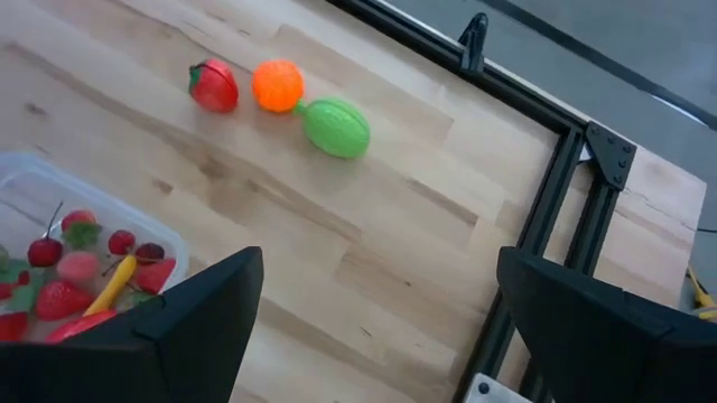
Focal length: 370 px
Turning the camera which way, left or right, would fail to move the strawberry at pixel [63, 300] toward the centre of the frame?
right
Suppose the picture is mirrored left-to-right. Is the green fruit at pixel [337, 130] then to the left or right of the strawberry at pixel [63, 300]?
left
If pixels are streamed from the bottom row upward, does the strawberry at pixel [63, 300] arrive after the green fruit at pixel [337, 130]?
no
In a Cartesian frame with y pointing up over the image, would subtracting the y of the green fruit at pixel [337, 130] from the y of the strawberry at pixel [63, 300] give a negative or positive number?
negative
